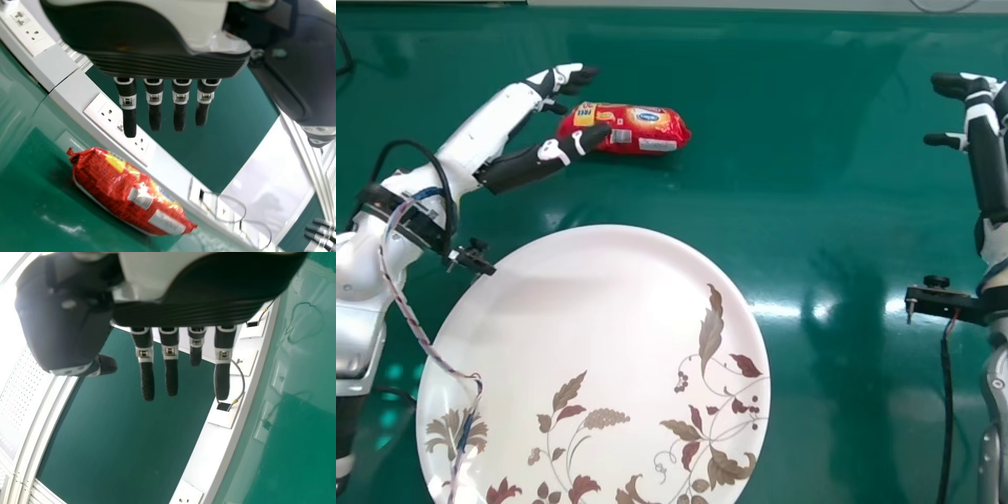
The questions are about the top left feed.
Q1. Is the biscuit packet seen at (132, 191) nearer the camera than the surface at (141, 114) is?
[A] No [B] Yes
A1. B

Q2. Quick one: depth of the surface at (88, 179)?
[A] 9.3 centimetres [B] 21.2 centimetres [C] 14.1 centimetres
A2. B

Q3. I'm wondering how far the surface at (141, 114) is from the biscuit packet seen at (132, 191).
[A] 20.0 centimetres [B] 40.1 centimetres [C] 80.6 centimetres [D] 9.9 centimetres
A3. B

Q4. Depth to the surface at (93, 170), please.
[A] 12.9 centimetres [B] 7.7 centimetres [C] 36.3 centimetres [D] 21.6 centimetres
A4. D

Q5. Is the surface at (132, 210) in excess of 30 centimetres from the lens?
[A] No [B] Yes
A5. A

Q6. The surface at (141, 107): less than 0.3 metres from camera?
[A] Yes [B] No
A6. B

